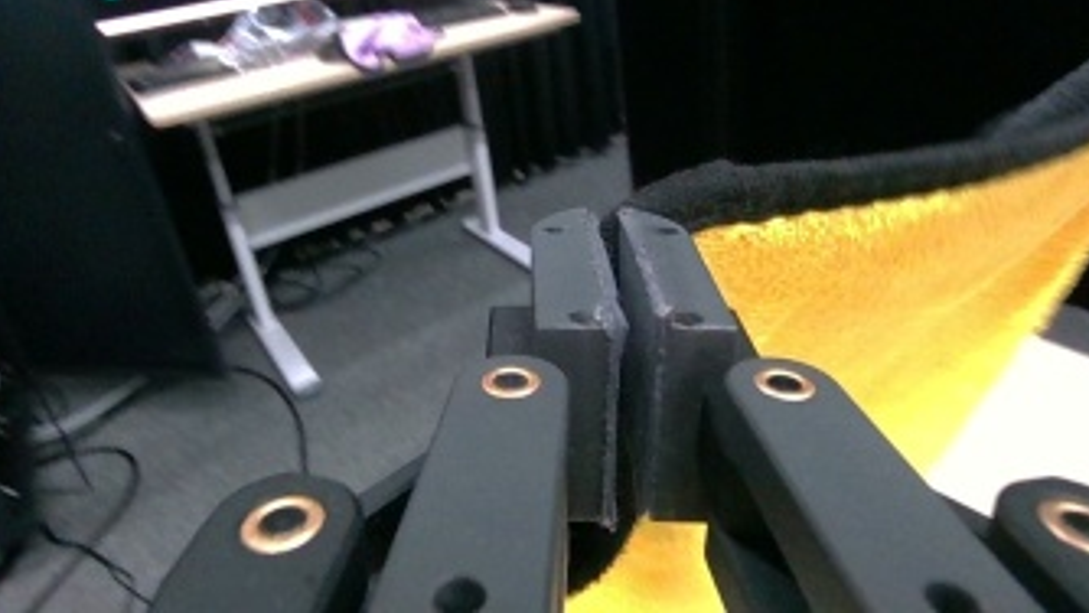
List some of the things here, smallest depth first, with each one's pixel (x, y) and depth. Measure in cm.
black keyboard: [193, 70], 159.9 cm
white desk: [252, 223], 213.5 cm
black keyboard: [458, 11], 215.3 cm

